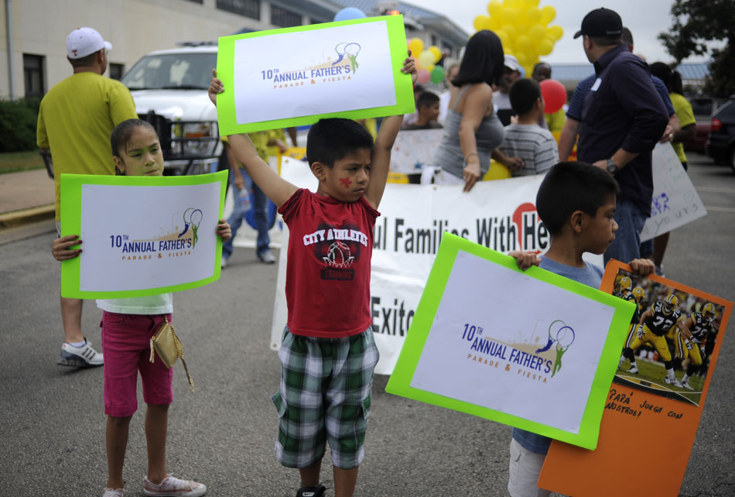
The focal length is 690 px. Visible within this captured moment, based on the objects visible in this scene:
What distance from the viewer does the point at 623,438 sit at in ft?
6.99

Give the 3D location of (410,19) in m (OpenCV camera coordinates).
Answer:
(1.96, -10.45, 31.58)

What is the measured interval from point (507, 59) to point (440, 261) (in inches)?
231

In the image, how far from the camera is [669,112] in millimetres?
5047

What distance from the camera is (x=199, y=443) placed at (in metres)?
3.35

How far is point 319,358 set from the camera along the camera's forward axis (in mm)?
2426

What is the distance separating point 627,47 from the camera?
3.95m

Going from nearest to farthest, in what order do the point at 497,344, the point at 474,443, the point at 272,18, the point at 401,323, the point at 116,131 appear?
the point at 497,344 < the point at 116,131 < the point at 474,443 < the point at 401,323 < the point at 272,18

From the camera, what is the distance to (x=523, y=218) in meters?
4.16

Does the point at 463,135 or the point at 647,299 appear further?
the point at 463,135

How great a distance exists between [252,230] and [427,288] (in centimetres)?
681

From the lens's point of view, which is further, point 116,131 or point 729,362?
point 729,362

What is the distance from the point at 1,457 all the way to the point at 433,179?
9.68ft

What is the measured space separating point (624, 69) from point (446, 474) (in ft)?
7.68

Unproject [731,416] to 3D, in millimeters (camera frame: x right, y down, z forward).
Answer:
(1933, 894, 3670)

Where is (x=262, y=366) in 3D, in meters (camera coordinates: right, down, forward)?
(-0.68, 0.76, 4.45)

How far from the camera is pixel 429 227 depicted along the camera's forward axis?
165 inches

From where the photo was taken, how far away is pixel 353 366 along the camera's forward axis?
8.07 feet

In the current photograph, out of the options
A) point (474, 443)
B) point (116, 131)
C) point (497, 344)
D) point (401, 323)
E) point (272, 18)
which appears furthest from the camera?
point (272, 18)

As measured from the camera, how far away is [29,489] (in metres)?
2.90

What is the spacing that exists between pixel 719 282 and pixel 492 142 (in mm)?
3470

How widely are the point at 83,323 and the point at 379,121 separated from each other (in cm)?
546

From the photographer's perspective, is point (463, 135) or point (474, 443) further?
point (463, 135)
